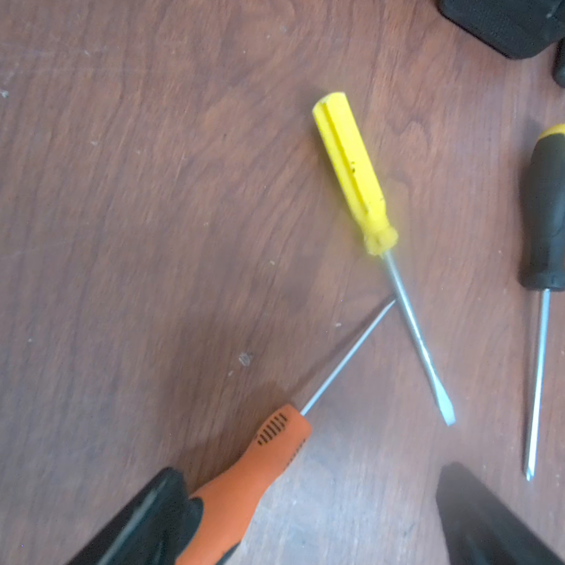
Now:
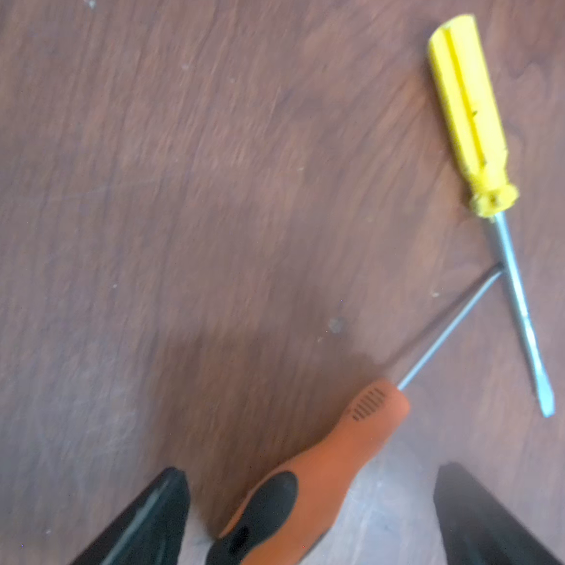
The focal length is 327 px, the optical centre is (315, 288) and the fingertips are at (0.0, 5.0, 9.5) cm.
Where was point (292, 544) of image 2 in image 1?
out of view
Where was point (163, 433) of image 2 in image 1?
[81, 472]
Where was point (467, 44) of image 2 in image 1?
[341, 115]
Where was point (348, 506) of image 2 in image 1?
[266, 525]
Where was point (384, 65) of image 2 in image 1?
[278, 130]
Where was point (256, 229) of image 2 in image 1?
[166, 279]
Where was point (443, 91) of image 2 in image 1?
[328, 152]
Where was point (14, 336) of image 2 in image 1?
out of view
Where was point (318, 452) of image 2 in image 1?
[226, 477]
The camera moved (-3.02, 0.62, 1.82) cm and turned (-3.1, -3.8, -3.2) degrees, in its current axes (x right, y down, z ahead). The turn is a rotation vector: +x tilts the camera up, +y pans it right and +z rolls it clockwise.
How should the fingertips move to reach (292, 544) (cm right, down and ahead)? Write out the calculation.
Same point in image 1: out of view, so can't triangulate
Depth ~ 9.8 cm
Right of the camera ~ -0.7 cm
Down from the camera ~ 7.2 cm
Offset = (right, down, depth) - fingertips = (-0.7, 7.2, 9.8) - (0.0, 5.0, 9.5) = (-0.7, 2.2, 0.3) cm
Would the fingertips close on that exact spot? no
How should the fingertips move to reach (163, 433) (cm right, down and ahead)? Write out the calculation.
Same point in image 1: (81, 472)
Lens distortion: small
Without the rotation = (81, 472) rotated by (3.1, 3.8, 3.2) degrees = (109, 430)
Disparity in x = 109 - 163 = -54 px
Pixels from centre = 109 - 315 = -206 px
Depth = (focal length * move right - pixels from centre * move ahead) / disparity = (327 * (-3.02) - (-206) * 1.82) / (-54) = (-987.54 - (-374.92)) / (-54) = -612.62 / (-54) = 11.3 cm
Right of the camera ~ -5.3 cm
Down from the camera ~ 4.7 cm
Offset = (right, down, depth) - fingertips = (-5.3, 4.7, 11.3) - (0.0, 5.0, 9.5) = (-5.3, -0.3, 1.8) cm
Would the fingertips close on that exact spot? no
